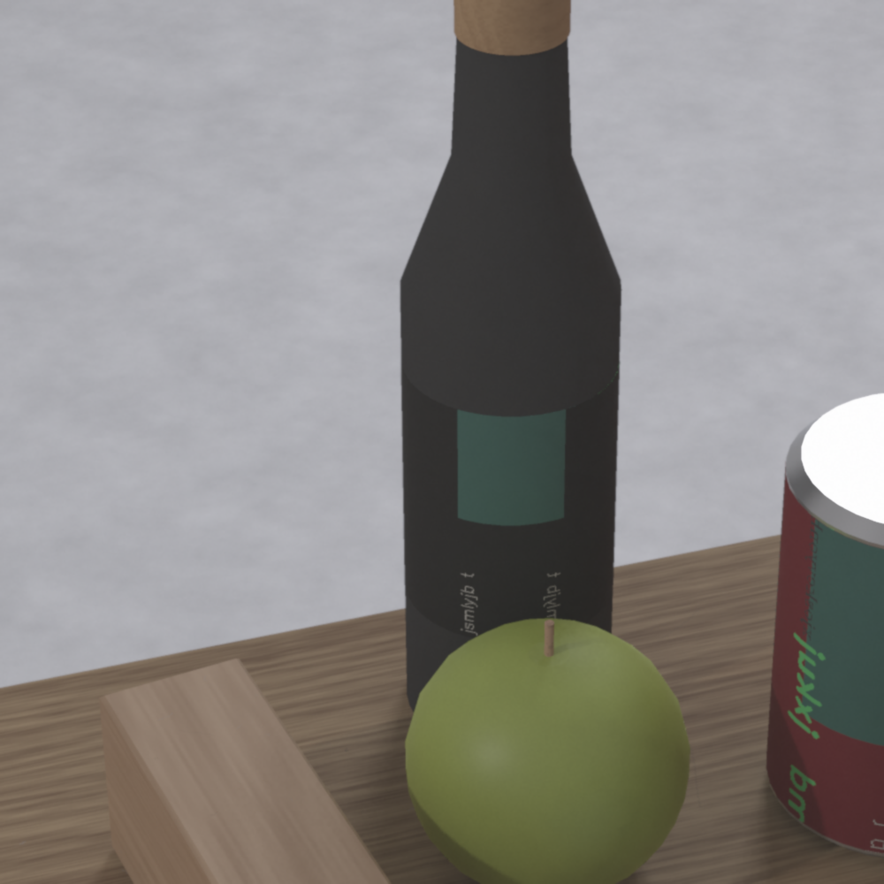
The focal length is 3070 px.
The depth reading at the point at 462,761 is 31.2 in.
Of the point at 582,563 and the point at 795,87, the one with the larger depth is the point at 795,87.
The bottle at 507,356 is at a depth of 31.8 in.
